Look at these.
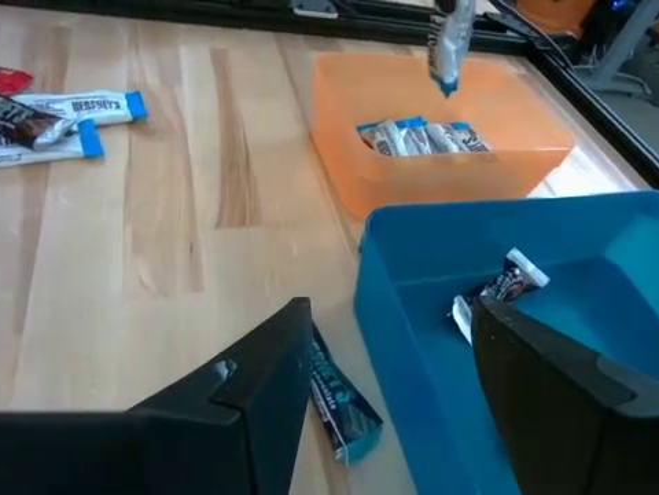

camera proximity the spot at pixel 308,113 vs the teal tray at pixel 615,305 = The teal tray at pixel 615,305
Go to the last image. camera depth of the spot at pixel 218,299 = 10.4 inches
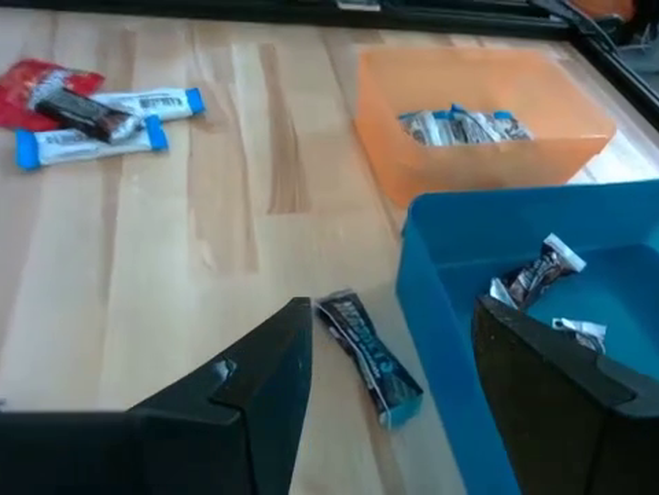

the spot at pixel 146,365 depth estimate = 9.6 inches
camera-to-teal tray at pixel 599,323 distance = 11.6 inches
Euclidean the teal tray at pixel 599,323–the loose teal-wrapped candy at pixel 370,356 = 6.8 inches
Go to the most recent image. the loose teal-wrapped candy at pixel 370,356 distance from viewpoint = 9.5 inches
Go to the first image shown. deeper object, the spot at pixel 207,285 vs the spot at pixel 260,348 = The spot at pixel 207,285
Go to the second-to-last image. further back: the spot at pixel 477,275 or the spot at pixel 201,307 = The spot at pixel 477,275
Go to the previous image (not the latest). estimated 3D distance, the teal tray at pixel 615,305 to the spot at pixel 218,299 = 11.2 inches
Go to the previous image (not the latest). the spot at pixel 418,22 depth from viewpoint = 21.5 inches
